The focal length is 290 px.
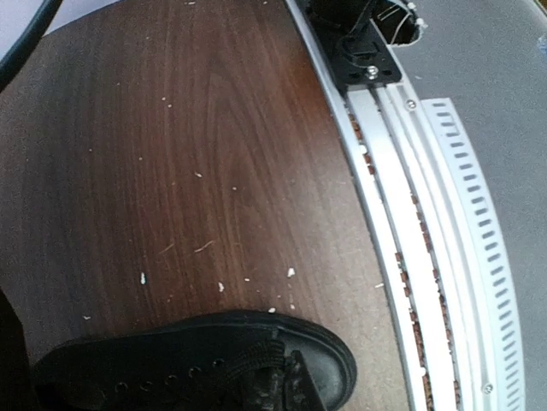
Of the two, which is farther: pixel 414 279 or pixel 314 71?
pixel 314 71

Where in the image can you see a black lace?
[260, 354]

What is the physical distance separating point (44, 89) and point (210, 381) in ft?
1.192

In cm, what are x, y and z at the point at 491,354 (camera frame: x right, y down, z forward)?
(19.2, 12.8, 19.2)

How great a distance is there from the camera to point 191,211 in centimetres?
21.8

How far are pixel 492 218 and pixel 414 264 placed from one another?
97 mm

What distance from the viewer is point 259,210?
0.219 meters

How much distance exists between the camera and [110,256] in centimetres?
20.9

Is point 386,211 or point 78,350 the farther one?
point 386,211

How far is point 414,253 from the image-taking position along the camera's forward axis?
0.702 ft

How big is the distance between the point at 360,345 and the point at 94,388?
7.51 inches

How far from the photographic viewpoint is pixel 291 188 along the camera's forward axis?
22.4 centimetres

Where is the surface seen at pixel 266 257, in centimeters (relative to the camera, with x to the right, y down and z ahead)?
(-1.1, 3.2, 21.2)

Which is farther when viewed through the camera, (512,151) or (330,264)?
(512,151)

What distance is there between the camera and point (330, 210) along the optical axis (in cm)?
22.1

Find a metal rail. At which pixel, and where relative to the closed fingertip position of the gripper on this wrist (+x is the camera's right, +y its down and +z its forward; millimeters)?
[427,257], offset (119, -17, 120)

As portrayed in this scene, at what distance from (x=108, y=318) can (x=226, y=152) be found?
0.558ft

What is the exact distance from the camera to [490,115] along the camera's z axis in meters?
0.242

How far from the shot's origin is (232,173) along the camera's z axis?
22.5 cm
